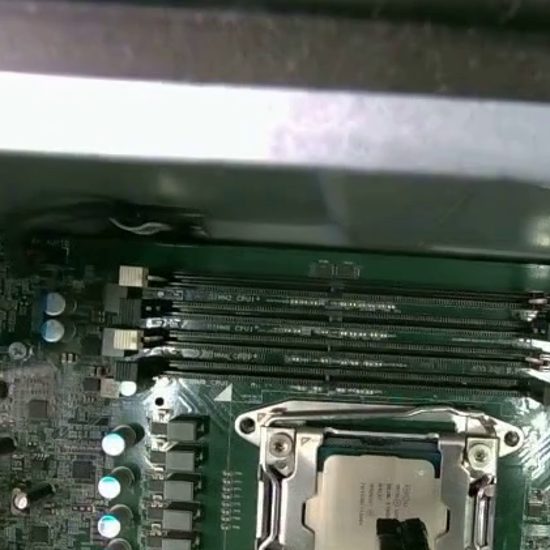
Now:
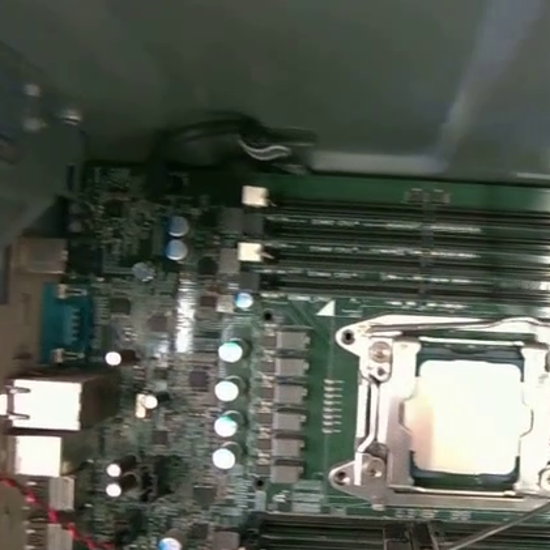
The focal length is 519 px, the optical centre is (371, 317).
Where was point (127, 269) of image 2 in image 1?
[2, 348]
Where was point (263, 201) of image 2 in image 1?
[141, 282]
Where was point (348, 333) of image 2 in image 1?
[247, 421]
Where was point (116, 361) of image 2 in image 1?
out of view
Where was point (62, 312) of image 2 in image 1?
out of view
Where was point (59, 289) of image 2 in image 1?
out of view
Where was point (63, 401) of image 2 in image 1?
out of view
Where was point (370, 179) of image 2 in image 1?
[272, 250]
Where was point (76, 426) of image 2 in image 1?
out of view
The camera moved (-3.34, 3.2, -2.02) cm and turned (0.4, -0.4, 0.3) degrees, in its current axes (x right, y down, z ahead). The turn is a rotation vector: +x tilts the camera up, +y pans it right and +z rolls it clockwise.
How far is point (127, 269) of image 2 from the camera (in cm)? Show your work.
Match in image 1: (2, 348)
Lens distortion: too large to triangulate
Depth ≈ 20.2 cm
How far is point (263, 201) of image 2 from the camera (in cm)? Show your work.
Match in image 1: (141, 282)
Lens distortion: small
Corrected for the turn = (141, 282) rotated by (-0.4, 0.4, -0.3) degrees = (145, 287)
Parallax in x = 145 - 263 = -118 px
Pixels from centre = 145 - 371 = -226 px
Depth = (focal length * move right - pixels from centre * move ahead) / parallax = (519 * (-3.34) - (-226) * (-2.02)) / (-118) = (-1733.46 - 456.52) / (-118) = -2189.98 / (-118) = 18.6 cm
